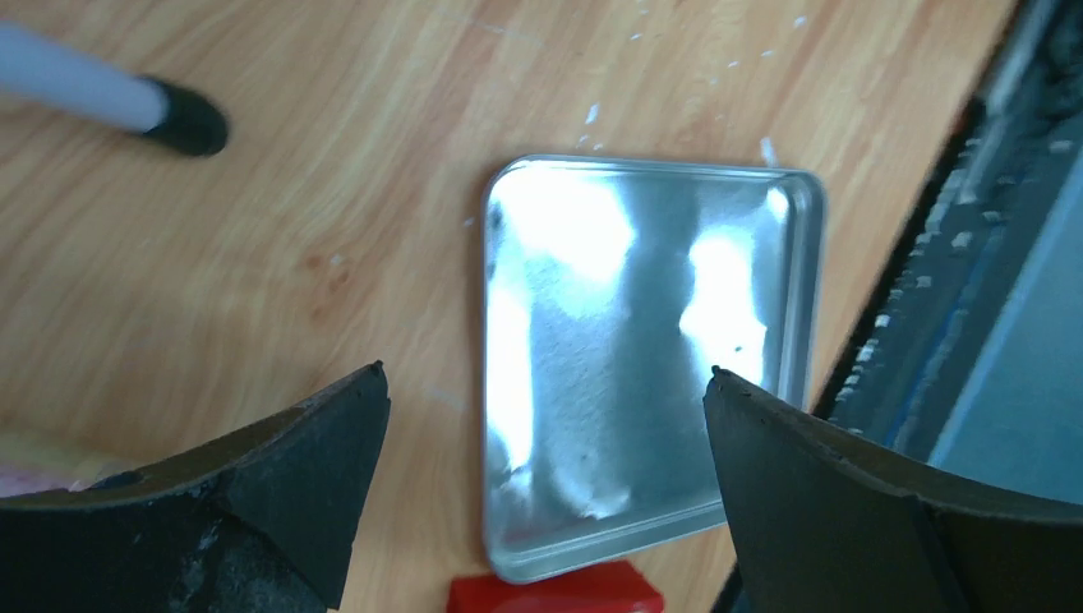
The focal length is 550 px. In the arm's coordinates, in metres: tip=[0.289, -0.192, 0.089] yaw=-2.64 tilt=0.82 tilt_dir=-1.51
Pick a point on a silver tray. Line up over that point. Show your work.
Silver tray: pixel (651, 256)
Going straight down, the gripper lands at: (461, 322)
Gap right in the picture ≈ 0.090 m
Gap up in the picture ≈ 0.026 m
Picture right, in the arm's axes = (cos(yaw), sin(yaw)) = (cos(-2.64), sin(-2.64)) = (-0.877, -0.481)
Picture up, in the arm's axes = (-sin(yaw), cos(yaw)) = (0.481, -0.877)
Move = gap right × picture right + gap up × picture up = 0.090 × (-0.877, -0.481) + 0.026 × (0.481, -0.877) = (-0.066, -0.066) m
Goal = tip + move = (0.289, -0.192) + (-0.066, -0.066) = (0.223, -0.258) m
Length of the move = √((-0.066)² + (-0.066)²) = 0.093 m
Lined up to begin with (within 0.02 m)? 0.093 ≥ 0.02, so no
